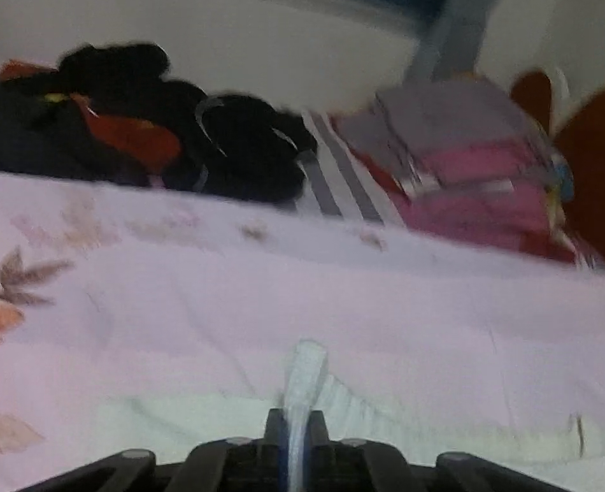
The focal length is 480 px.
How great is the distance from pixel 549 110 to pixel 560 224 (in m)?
0.491

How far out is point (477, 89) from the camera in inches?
59.18

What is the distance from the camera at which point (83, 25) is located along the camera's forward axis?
4.709ft

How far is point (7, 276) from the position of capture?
237mm

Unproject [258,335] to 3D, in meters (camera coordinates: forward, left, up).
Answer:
(0.262, 0.025, -0.050)

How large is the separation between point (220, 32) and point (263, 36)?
0.155 m

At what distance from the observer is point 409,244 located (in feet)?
1.352

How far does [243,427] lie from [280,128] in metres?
1.001

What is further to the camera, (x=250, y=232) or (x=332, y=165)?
(x=332, y=165)

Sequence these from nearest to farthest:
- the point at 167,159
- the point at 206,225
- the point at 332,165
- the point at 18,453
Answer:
1. the point at 18,453
2. the point at 206,225
3. the point at 167,159
4. the point at 332,165

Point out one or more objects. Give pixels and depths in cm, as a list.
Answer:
- cream knit garment [436, 441]: 22.8 cm
- pink floral bedspread [195, 295]: 27.5 cm
- pale pink sheet [195, 334]: 24.8 cm

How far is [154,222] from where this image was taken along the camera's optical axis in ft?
1.081

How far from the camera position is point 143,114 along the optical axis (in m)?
1.022

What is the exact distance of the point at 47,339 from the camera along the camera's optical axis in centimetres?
21.1

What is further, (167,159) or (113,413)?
(167,159)

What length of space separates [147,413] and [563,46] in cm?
197.0

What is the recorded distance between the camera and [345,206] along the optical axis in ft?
3.572

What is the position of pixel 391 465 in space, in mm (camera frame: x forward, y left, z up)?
(92, -19, -46)
